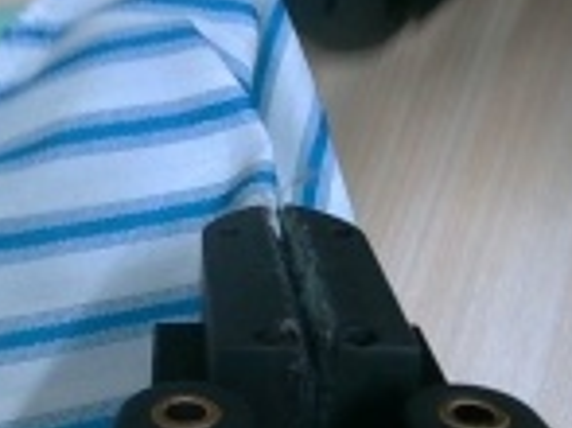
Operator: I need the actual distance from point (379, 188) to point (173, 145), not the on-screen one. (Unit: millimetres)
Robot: 53mm
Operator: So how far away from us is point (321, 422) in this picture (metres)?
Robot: 0.080m
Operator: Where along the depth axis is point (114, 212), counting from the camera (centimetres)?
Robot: 14.9cm
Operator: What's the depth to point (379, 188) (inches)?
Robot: 7.3in
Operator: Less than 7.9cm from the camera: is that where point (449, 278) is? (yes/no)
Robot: no
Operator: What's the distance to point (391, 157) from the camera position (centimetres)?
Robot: 19.1cm
